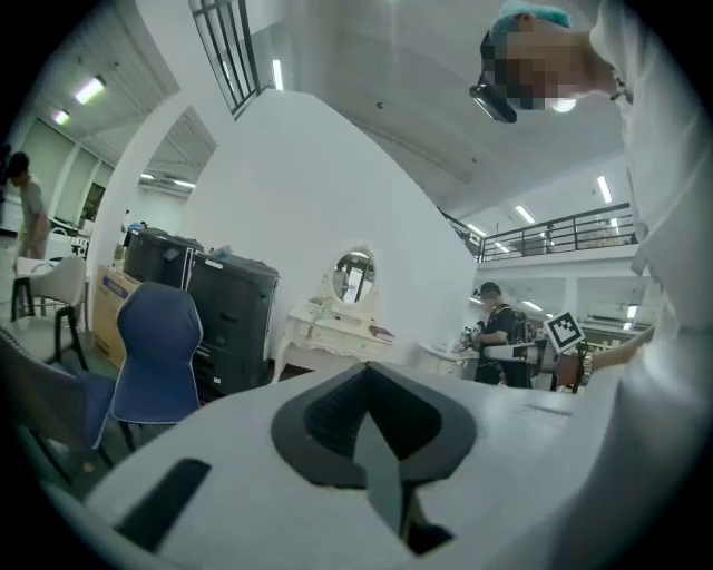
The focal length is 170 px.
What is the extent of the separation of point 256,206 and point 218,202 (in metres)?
0.50

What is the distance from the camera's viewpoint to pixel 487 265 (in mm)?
3801

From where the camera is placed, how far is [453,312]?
2181 millimetres

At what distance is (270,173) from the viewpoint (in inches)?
63.64

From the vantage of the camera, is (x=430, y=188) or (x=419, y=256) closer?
(x=419, y=256)

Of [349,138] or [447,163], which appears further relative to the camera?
[447,163]

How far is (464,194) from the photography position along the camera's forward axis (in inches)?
196.04

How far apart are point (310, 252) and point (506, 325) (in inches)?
83.01

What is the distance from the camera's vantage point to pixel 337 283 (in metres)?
1.80

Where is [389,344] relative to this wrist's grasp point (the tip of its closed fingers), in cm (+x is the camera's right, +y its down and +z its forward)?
(23.9, 52.9, 133.8)

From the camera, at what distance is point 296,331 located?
4.247ft

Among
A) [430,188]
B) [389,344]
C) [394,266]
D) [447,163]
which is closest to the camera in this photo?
[389,344]

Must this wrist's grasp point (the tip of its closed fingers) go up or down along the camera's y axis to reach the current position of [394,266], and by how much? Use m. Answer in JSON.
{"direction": "up", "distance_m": 0.216}

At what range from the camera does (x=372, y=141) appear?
6.421 feet

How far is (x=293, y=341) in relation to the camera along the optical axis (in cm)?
128.5

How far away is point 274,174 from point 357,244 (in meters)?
1.29

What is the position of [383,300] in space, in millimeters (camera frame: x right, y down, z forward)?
(251, 228, 1904)

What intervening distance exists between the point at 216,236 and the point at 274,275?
3.343 feet

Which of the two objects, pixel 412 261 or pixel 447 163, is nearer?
pixel 412 261

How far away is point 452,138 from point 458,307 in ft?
15.38

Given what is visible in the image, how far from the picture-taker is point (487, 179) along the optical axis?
4.07 metres

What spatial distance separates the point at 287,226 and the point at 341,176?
884 mm

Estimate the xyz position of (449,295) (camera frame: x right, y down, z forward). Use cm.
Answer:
(121.3, 21.3, 217.0)

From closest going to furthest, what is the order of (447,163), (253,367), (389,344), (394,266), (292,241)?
1. (253,367)
2. (389,344)
3. (292,241)
4. (394,266)
5. (447,163)

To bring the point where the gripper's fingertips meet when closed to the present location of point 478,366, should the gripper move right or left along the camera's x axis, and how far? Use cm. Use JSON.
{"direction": "right", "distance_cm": 123.4}

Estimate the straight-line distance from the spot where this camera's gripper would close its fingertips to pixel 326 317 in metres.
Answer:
1.56

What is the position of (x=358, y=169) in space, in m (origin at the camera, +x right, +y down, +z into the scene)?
(-0.048, -1.391, 1.885)
